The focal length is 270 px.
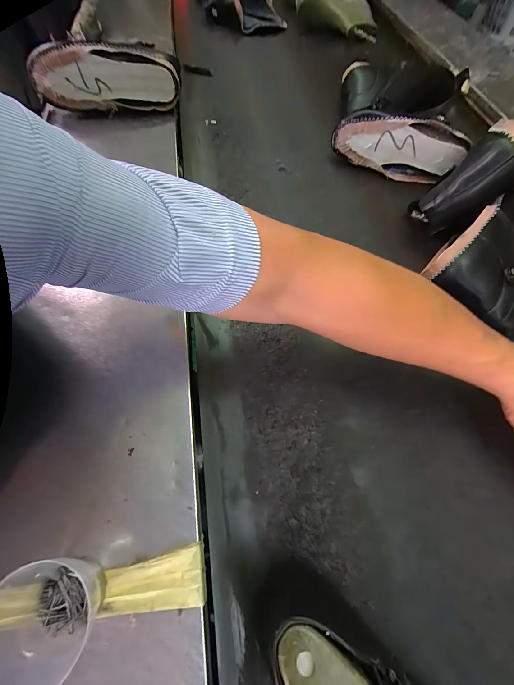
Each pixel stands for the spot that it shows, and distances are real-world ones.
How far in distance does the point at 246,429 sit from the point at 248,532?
95 mm

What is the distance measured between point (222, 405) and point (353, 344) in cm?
15.9

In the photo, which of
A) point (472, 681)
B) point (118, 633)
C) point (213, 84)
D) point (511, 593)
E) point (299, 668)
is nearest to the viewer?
point (299, 668)

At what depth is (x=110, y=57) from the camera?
1.494ft

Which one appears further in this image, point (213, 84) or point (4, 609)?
point (213, 84)

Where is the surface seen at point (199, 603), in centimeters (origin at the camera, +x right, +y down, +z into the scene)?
(-4.3, 19.7, 20.6)

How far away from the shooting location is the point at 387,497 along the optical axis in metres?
0.28

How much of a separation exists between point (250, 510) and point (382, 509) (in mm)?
134

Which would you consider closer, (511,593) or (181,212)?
(181,212)

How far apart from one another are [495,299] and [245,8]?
4.455 feet

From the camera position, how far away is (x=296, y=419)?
0.31 metres

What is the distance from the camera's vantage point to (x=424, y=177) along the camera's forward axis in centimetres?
50.2

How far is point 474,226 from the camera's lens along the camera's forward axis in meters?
0.36

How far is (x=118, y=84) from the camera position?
475mm

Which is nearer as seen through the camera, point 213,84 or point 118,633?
point 118,633

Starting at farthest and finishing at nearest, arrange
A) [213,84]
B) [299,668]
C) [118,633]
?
[213,84], [118,633], [299,668]

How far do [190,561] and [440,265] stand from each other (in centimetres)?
42.9

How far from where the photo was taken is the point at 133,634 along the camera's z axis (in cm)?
19.8

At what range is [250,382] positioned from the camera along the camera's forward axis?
0.33 meters

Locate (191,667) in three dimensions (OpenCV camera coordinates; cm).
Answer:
(-4.6, 22.8, 19.2)

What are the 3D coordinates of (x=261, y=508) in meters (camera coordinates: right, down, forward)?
(0.004, 0.166, 0.274)

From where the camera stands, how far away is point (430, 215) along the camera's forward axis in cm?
39.7

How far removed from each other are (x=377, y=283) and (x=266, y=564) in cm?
27.0
